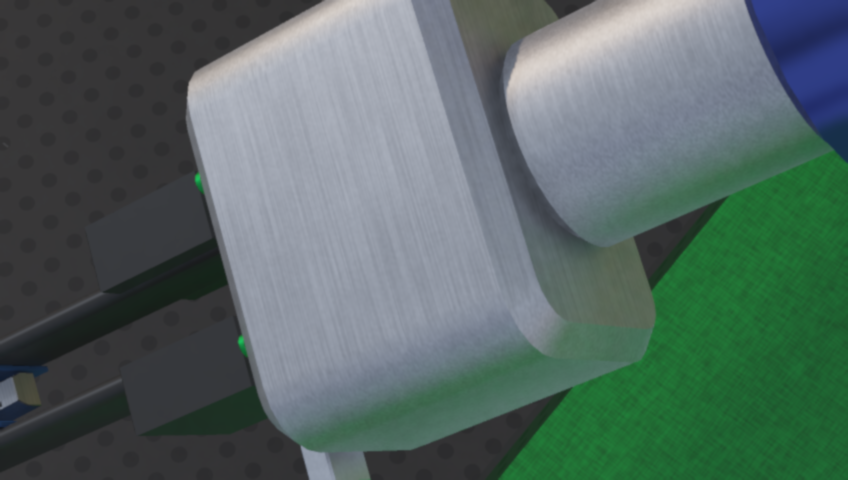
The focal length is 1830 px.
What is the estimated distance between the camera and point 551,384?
0.348 metres

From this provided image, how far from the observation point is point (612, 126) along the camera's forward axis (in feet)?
1.039

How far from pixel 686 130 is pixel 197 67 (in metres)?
0.363

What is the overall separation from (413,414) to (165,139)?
32.3cm

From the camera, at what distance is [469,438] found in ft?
1.967

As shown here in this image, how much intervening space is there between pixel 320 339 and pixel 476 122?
0.049 metres

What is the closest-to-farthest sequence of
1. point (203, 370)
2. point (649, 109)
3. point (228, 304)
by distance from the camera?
point (649, 109) < point (203, 370) < point (228, 304)

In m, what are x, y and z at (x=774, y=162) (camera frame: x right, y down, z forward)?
(0.061, -0.013, 0.317)

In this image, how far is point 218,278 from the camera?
0.392 meters

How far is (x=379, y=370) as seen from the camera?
0.328 m

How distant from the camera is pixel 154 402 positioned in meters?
0.371

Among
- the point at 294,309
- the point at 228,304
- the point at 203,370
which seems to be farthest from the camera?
the point at 228,304

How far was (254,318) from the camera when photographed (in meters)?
0.342

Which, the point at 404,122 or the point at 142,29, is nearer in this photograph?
the point at 404,122

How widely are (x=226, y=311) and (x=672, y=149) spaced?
1.059 feet

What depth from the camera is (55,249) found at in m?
0.624

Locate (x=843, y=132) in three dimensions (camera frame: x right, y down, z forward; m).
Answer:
(0.069, -0.018, 0.300)

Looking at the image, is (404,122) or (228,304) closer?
(404,122)

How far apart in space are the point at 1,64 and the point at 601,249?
0.362 m

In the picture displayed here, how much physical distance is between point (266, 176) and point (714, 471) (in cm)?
120.1

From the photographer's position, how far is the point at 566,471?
4.909ft

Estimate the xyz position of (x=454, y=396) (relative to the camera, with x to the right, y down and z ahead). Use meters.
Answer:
(0.006, 0.028, 0.332)

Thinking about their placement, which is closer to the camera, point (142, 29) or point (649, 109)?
point (649, 109)
